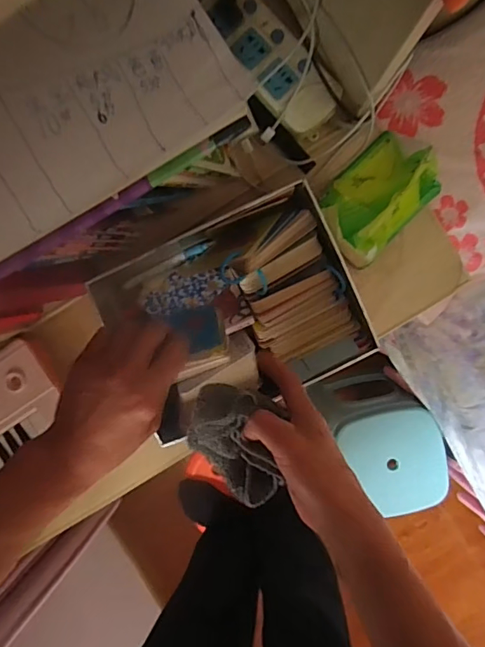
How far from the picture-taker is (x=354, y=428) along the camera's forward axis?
119.8 cm

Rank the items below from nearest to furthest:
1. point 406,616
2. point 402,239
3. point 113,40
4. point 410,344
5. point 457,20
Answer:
point 113,40, point 406,616, point 402,239, point 457,20, point 410,344

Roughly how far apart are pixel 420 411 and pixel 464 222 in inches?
22.85

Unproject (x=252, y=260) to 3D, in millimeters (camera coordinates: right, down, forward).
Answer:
(9, -61, 455)

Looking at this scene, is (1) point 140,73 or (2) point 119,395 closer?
(1) point 140,73

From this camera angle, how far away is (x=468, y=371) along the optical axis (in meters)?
0.850

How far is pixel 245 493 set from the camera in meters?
0.377

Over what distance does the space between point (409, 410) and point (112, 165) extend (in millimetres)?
1095

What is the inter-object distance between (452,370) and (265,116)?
589 millimetres

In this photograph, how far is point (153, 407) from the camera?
13.94 inches

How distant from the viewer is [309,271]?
0.475 metres

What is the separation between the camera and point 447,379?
34.72 inches

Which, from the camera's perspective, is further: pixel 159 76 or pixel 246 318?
pixel 246 318

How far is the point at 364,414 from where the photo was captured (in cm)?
121.9

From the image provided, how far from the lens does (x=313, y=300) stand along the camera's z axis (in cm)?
48.2

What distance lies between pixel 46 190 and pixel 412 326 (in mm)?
750

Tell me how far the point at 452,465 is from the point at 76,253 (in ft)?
3.805

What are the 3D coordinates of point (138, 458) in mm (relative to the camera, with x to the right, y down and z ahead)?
(-128, 167, 584)

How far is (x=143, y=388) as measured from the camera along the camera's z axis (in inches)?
13.69

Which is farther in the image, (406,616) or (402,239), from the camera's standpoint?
(402,239)

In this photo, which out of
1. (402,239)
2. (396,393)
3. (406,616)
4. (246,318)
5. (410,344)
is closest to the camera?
(406,616)

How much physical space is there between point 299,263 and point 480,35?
534 mm

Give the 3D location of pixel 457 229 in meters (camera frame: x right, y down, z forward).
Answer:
(0.339, -0.148, 0.745)
